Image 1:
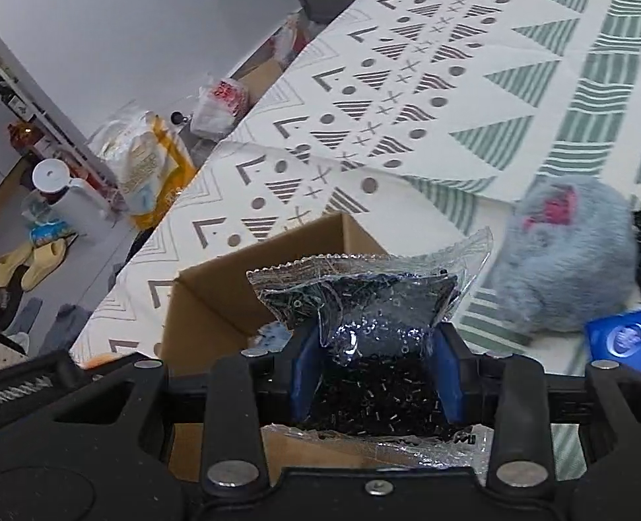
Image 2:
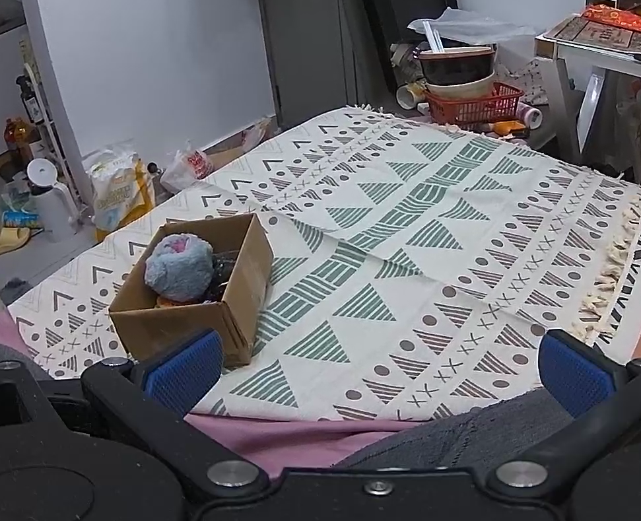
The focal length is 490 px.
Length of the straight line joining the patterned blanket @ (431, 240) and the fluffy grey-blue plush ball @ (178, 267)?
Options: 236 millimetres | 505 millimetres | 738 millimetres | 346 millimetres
346 millimetres
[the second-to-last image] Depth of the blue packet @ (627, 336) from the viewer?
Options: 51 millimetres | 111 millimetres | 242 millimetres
242 millimetres
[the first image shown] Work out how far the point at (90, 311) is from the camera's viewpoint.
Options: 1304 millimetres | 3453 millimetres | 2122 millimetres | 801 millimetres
1304 millimetres
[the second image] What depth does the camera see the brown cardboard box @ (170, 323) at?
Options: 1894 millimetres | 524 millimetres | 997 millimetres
524 millimetres
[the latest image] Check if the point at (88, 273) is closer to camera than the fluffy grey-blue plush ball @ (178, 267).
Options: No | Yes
No
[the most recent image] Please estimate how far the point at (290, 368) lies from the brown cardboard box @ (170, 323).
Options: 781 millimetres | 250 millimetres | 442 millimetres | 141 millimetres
141 millimetres
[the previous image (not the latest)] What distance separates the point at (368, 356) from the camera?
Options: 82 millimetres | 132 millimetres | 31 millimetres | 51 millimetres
132 millimetres
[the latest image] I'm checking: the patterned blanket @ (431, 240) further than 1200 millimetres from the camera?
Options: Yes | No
No
